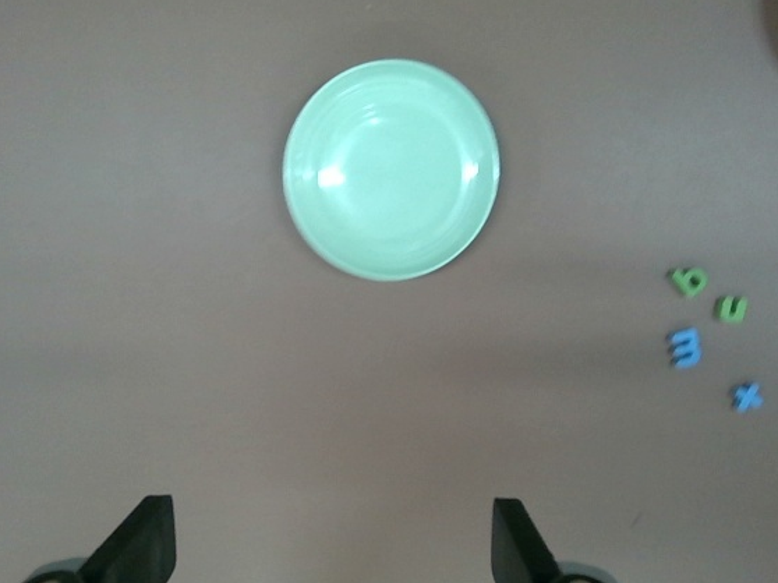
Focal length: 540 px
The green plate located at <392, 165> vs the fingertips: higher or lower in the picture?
In the picture, the green plate located at <392, 165> appears higher than the fingertips.
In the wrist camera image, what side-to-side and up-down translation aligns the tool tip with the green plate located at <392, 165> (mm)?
You'd go 34 mm right and 184 mm up.
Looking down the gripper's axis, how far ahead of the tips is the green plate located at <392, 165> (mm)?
About 377 mm.
